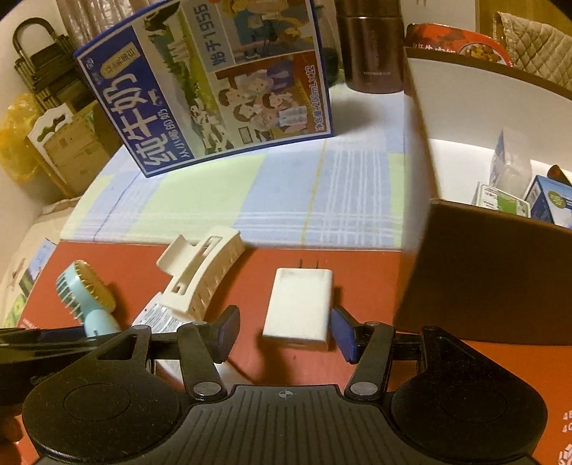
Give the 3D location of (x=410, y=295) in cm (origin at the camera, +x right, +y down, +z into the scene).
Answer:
(6.4, 2.4, 12.4)

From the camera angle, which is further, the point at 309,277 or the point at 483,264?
the point at 309,277

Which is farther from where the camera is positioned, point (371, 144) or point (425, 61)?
point (371, 144)

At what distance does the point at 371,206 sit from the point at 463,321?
0.138 meters

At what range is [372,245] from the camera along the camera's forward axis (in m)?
0.210

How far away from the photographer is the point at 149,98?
0.834 feet

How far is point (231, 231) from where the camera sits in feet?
0.724

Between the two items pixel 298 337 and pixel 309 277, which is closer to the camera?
pixel 298 337

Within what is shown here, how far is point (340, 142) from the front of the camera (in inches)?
11.96

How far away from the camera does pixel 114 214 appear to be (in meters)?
0.326

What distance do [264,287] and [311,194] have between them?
4.19 inches

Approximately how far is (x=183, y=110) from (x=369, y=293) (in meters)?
0.282

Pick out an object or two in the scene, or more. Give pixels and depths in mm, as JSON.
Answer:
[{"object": "white charger plug", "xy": [299, 308], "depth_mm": 168}, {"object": "checked cloth", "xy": [272, 193], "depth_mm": 272}, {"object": "brown-walled bin", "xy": [476, 275], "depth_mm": 92}, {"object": "blue milk box", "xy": [211, 82], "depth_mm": 250}]

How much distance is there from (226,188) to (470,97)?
300 mm

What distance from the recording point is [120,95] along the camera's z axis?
0.244 metres

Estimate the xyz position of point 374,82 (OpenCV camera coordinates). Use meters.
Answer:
(0.147, -0.270, 0.362)

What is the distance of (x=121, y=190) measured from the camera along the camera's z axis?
0.358 m

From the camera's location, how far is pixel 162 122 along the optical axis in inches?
11.19
